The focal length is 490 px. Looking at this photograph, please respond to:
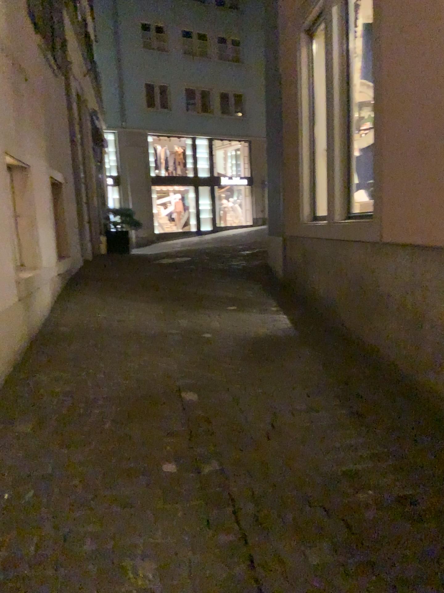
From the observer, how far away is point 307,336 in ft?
13.5

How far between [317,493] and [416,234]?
5.39ft

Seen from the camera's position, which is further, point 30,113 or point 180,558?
point 30,113

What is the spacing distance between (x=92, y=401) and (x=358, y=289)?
213 cm

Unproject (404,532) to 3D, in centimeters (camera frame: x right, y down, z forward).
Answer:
(70, 92, 188)

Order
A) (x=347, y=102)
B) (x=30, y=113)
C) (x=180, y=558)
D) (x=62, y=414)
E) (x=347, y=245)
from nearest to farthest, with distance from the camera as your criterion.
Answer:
1. (x=180, y=558)
2. (x=62, y=414)
3. (x=347, y=245)
4. (x=347, y=102)
5. (x=30, y=113)

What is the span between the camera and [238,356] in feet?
12.4

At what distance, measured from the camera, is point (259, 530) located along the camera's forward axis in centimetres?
194

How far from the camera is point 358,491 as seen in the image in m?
2.13

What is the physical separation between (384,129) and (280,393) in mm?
1890

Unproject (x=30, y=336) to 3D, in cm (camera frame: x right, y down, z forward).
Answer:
(-162, 39, 418)

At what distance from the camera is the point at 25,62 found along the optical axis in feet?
14.7

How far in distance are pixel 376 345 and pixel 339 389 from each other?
0.58 meters

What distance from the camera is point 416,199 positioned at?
2908 millimetres

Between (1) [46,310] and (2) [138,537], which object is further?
(1) [46,310]

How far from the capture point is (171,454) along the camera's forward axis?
250 centimetres

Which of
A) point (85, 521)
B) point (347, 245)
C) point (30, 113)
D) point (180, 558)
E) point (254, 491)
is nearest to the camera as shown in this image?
point (180, 558)

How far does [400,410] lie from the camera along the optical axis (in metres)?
2.79

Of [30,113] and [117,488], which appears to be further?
[30,113]

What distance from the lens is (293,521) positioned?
198cm

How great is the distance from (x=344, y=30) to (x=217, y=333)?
294 centimetres

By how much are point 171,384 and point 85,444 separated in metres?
0.85

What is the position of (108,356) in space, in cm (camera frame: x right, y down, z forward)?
(-88, 52, 384)
